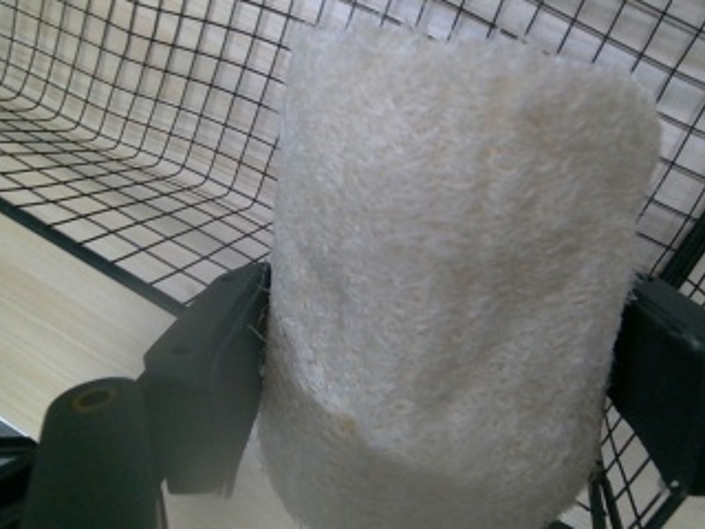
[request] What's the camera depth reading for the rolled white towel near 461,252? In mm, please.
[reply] 61 mm
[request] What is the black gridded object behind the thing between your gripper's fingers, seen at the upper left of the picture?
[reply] A wire mesh basket
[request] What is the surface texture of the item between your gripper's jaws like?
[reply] It looks fuzzy and fluffy, with short fibres all over.
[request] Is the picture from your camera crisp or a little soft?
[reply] A little soft and grainy
